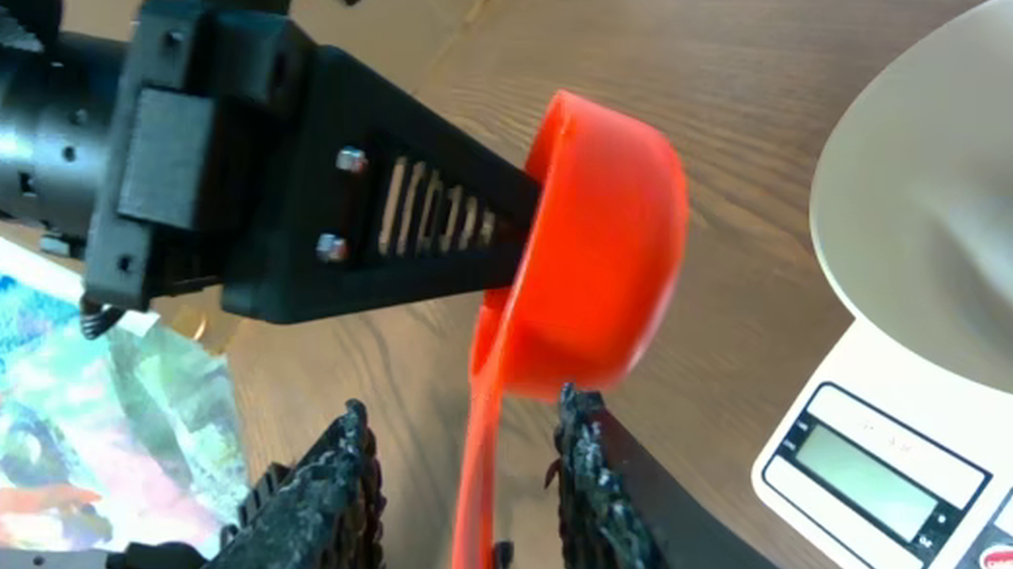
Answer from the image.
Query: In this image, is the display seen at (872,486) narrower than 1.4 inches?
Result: Yes.
